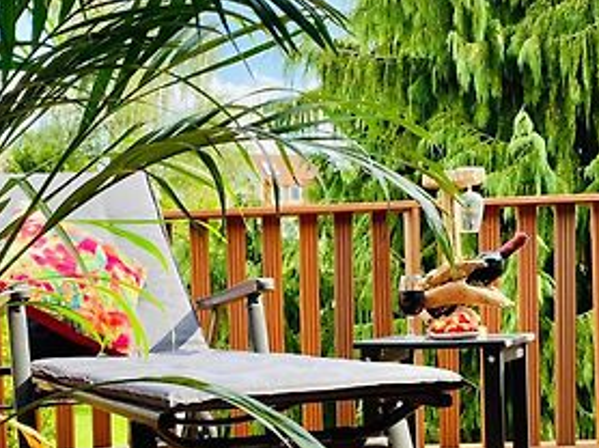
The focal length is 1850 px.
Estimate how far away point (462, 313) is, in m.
4.430
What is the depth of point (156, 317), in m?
4.640
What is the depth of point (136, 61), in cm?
249.5
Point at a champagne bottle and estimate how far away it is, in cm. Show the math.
Location: (496, 261)
Opposite edges: (472, 285), (526, 233)
Span in the image = √((526 - 472)² + (285 - 233)²) = 75 px
Physical span ≈ 18.1 cm
Distance from the camera = focal length · physical span / span in the image = 1850 · 18.1 / 75 = 446.5 cm
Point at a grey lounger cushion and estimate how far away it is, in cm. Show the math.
Location: (240, 375)
Opposite edges: (33, 375), (460, 380)
Span in the image = √((460 - 33)² + (380 - 375)²) = 427 px
Physical span ≈ 81.1 cm
Distance from the camera = focal length · physical span / span in the image = 1850 · 81.1 / 427 = 351.4 cm
